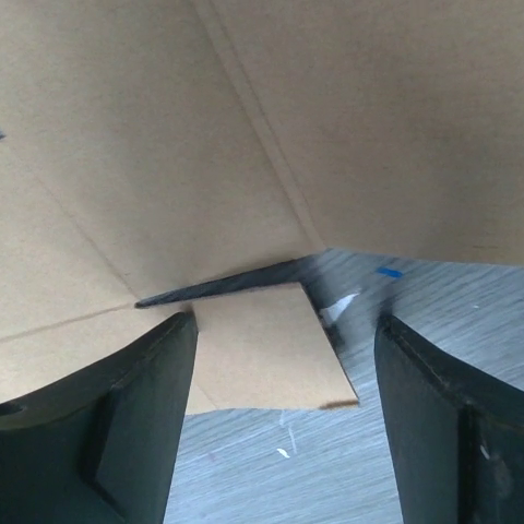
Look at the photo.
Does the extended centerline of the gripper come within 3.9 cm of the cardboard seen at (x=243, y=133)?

Nope

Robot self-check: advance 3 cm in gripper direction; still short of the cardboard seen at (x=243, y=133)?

Nope

